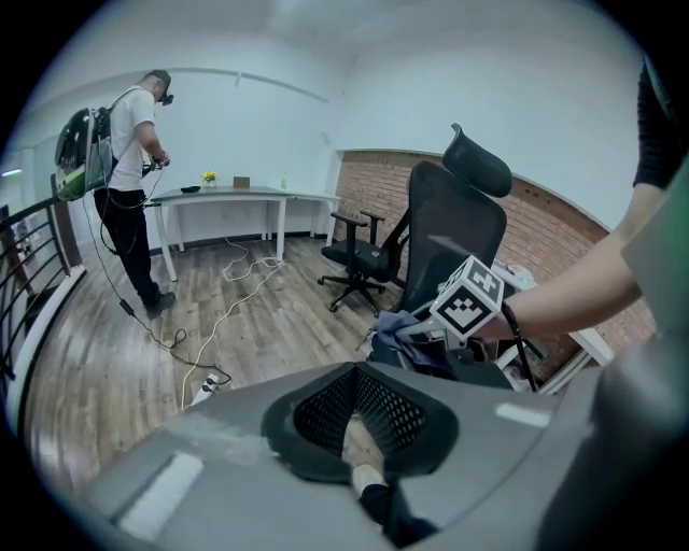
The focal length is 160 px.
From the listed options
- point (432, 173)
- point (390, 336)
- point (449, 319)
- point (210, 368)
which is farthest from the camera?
point (210, 368)

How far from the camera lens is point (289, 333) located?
101.4 cm

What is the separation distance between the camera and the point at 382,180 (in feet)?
5.64

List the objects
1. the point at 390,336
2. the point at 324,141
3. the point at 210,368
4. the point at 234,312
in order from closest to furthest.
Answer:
the point at 390,336 → the point at 210,368 → the point at 234,312 → the point at 324,141

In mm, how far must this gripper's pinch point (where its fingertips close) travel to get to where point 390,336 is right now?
222

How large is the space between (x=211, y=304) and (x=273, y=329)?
0.57 meters

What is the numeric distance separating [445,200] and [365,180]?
6.032ft

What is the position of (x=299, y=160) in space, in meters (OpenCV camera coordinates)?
(-0.703, -1.641, 1.856)

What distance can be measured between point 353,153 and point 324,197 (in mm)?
827

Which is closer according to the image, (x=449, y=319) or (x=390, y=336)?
(x=449, y=319)

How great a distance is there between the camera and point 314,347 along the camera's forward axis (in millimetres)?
975

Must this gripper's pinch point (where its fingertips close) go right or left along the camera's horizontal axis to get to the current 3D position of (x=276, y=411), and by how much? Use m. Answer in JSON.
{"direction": "left", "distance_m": 0.038}

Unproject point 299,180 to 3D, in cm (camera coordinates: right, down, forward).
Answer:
(-72.8, -142.7, 201.3)

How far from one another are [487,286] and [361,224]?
0.83 metres

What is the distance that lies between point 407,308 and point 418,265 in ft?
0.45

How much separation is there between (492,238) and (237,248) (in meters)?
2.40

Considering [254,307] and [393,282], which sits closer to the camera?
[254,307]

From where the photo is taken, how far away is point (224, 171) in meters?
1.38

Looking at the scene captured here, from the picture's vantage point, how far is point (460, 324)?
18.9cm

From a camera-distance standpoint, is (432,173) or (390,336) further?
(432,173)

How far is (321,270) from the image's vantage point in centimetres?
179.1

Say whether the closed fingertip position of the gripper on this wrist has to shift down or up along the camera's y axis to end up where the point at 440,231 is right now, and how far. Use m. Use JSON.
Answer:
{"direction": "up", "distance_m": 0.201}

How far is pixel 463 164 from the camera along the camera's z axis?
0.38m

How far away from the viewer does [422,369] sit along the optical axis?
273mm

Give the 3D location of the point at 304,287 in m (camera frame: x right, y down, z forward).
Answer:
(-0.437, 0.060, 1.462)

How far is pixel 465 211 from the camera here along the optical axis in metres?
0.44

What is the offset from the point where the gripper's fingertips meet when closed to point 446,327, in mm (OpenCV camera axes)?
(128, 13, 101)
